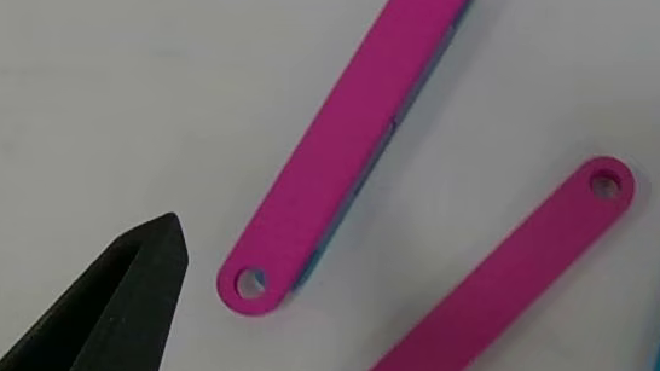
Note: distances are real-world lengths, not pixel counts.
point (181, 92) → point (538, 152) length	11 centimetres
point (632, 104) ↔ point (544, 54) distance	3 centimetres
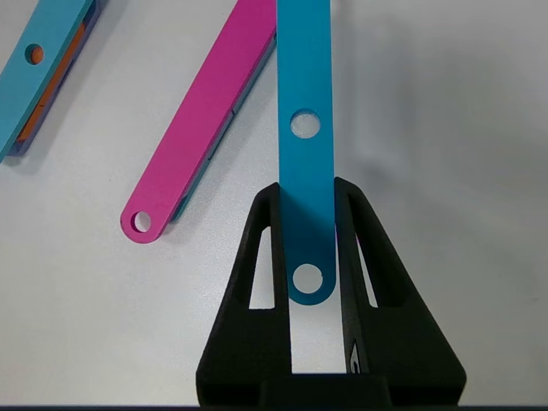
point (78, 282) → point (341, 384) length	16 centimetres
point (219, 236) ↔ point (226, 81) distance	7 centimetres
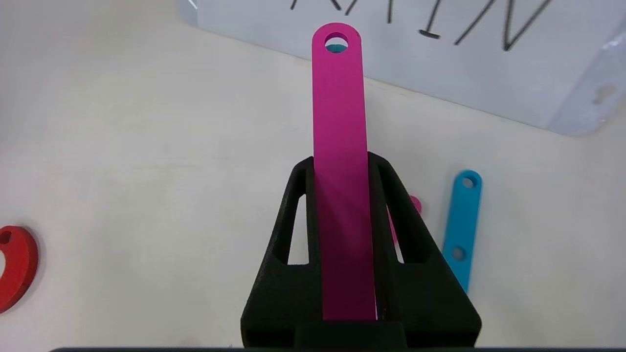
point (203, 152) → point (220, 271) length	9 centimetres
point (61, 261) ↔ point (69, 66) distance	18 centimetres
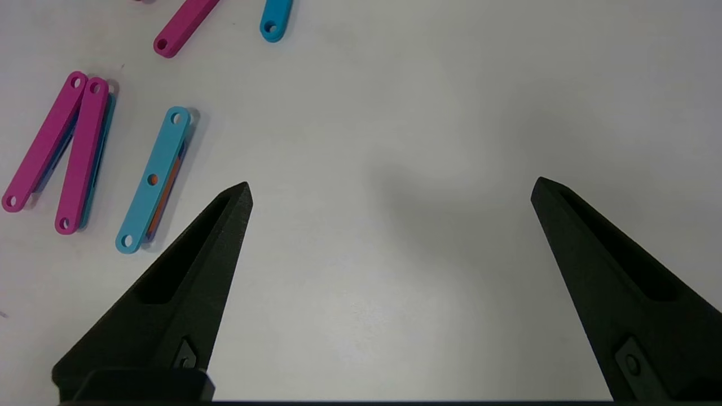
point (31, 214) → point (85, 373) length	34 centimetres
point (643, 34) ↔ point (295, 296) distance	29 centimetres
